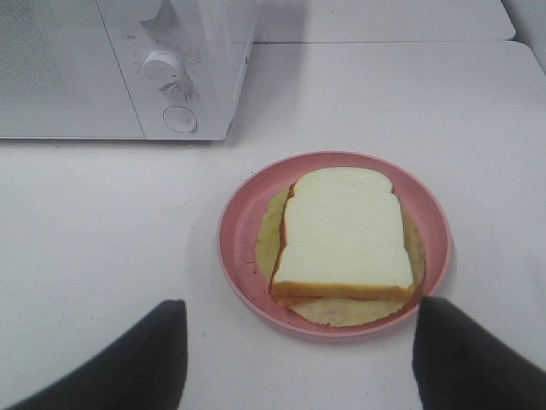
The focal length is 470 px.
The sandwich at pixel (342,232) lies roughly 28.0 cm from the fingertips.
